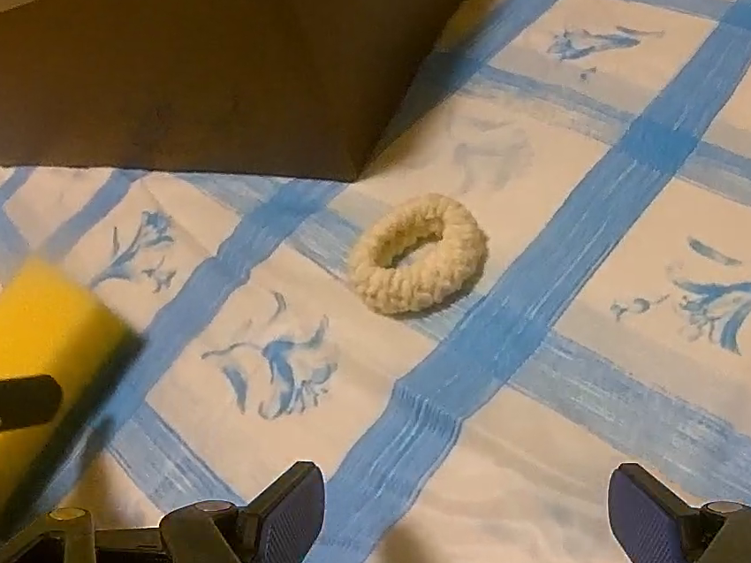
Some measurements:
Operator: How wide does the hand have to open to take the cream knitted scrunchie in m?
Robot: 0.049 metres.
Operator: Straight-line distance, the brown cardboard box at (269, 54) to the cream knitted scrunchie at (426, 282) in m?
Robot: 0.105 metres.
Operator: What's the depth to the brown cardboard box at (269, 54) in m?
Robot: 0.226 metres.
